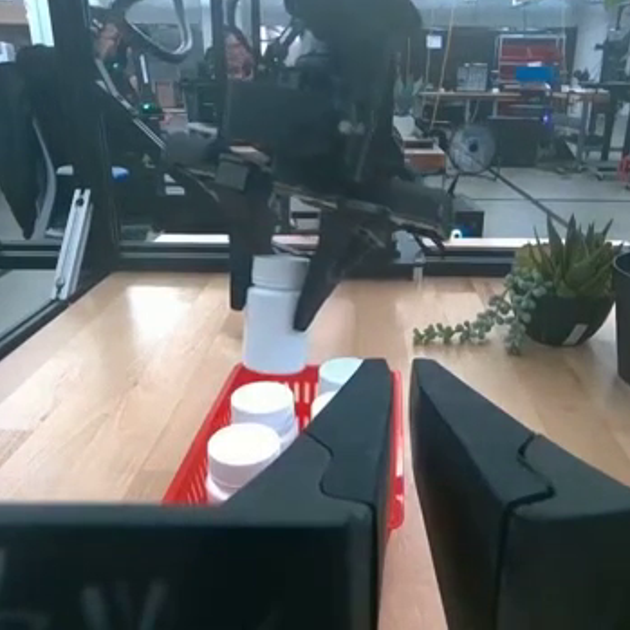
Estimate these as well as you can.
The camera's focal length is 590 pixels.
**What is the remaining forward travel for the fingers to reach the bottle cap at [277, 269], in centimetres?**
about 24.3 centimetres

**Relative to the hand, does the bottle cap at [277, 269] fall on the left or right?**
left

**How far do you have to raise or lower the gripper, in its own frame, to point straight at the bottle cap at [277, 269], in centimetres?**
4.8 centimetres down

